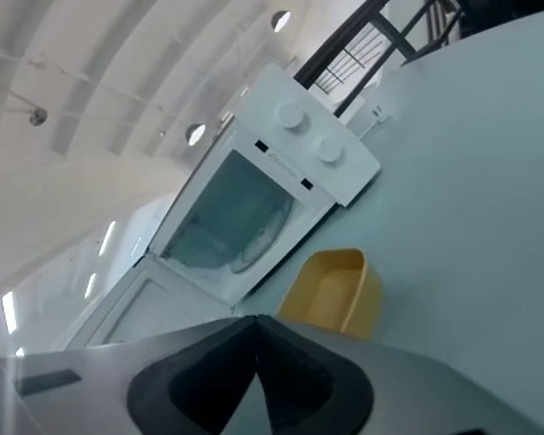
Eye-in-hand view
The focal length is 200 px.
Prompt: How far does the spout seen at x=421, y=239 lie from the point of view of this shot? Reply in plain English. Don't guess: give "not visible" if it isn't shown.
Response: not visible

